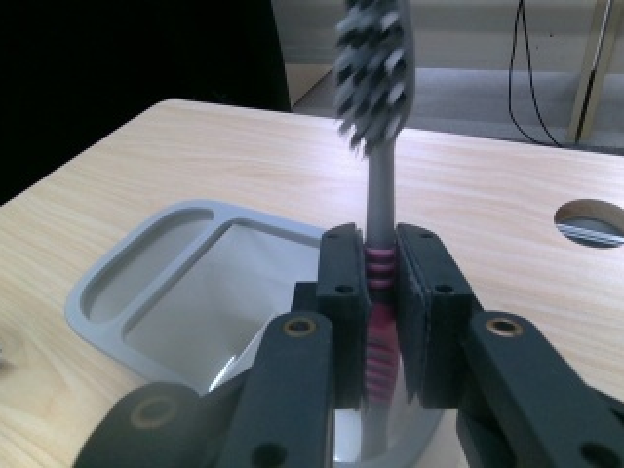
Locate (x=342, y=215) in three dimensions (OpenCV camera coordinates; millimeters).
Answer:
(25, -15, 348)

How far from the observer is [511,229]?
0.295 m

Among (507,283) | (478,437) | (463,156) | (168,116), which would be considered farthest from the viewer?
(168,116)

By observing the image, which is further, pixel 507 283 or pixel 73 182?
pixel 73 182

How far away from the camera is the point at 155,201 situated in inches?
16.76

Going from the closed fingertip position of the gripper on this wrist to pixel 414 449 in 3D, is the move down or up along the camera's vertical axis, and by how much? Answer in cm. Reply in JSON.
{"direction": "down", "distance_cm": 4.1}

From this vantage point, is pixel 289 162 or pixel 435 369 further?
pixel 289 162

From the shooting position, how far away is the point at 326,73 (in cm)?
218.2

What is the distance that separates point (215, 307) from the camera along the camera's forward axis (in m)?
0.216

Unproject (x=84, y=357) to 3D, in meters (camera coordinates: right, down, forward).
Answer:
(-0.156, 0.085, 0.300)

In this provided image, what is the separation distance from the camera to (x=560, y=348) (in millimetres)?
226

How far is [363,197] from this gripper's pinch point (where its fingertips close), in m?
0.250

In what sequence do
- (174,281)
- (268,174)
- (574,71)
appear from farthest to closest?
1. (574,71)
2. (268,174)
3. (174,281)

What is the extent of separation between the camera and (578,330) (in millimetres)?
230

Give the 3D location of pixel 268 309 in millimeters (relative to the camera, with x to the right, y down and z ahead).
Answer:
(-24, 42, 242)

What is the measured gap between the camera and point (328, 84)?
6.994 ft

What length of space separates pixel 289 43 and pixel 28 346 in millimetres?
1613

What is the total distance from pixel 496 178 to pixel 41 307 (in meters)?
0.380

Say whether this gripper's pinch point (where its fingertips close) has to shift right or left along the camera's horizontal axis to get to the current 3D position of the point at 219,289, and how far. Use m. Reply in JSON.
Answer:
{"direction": "left", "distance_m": 0.061}

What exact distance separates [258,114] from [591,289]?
0.400 m

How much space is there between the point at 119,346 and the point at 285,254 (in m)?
0.075

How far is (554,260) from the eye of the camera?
0.877 ft

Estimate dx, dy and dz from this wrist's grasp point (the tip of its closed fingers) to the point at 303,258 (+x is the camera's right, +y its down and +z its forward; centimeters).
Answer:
(-2.0, 0.4, 7.4)

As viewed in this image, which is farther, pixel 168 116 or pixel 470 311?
pixel 168 116

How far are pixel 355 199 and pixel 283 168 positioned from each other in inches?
3.70

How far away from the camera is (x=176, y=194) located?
1.400ft

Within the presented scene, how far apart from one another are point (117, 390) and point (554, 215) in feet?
1.047
